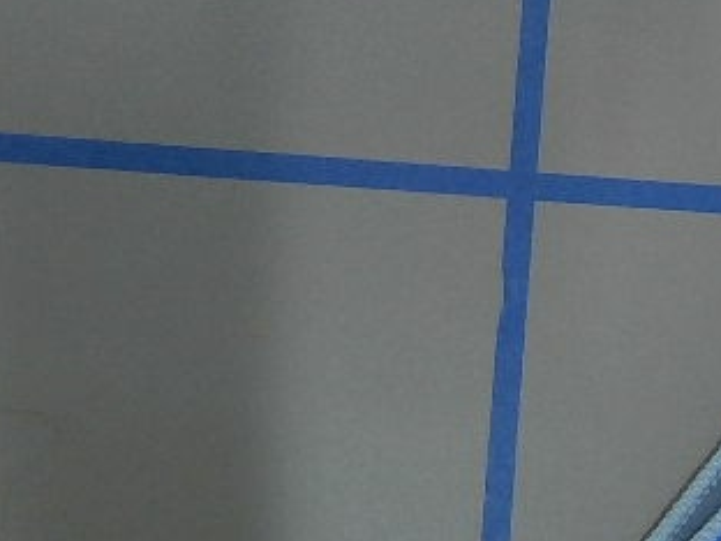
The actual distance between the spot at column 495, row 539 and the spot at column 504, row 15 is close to 18.7 cm.
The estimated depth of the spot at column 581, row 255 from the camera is 38.0 cm.
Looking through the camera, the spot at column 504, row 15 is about 37.6 cm away.
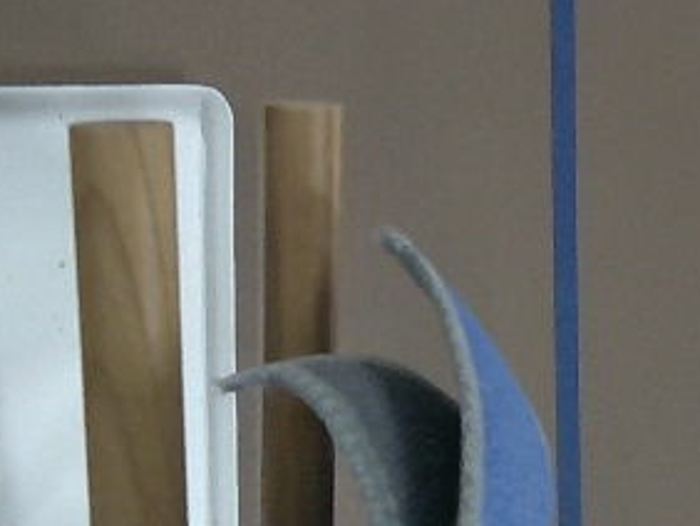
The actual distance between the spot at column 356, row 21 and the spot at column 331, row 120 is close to 12.7 cm.
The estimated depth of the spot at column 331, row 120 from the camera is 20.9 cm.
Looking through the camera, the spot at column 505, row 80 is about 35.8 cm away.
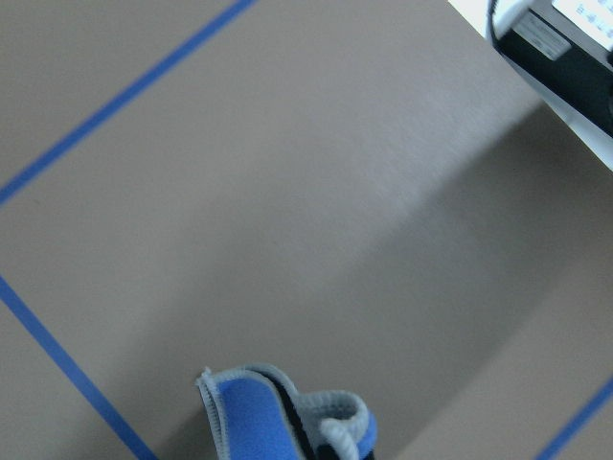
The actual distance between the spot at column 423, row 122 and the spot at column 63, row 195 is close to 28.2 cm.
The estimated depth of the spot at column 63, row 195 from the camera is 32.8 cm.
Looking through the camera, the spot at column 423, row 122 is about 35.5 cm away.
